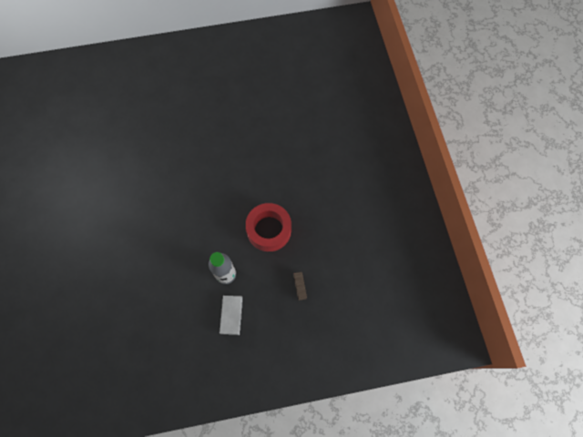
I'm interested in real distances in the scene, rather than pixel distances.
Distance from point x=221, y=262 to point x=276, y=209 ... 23.1cm
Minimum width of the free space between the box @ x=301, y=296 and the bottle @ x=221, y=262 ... 14.7cm
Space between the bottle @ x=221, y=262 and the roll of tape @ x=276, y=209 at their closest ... 7.6cm
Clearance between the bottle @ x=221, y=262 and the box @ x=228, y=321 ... 3.2cm
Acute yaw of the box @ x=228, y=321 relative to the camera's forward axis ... 0 deg
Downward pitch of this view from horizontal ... 71 deg
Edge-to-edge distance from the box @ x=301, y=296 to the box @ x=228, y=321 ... 13.6cm
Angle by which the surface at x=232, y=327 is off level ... 0 deg
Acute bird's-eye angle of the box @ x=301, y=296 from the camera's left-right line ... 79 deg
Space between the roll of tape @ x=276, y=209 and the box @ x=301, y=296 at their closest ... 7.9cm
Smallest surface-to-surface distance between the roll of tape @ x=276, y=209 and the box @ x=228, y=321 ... 13.1cm
